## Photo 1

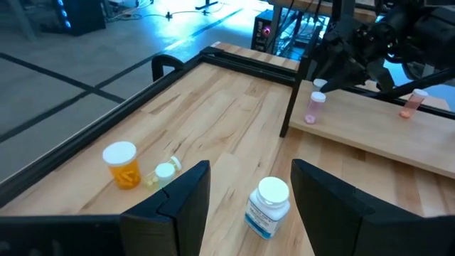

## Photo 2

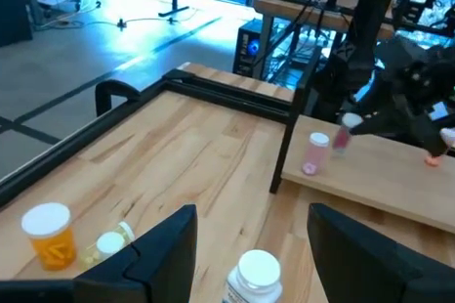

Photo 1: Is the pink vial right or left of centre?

right

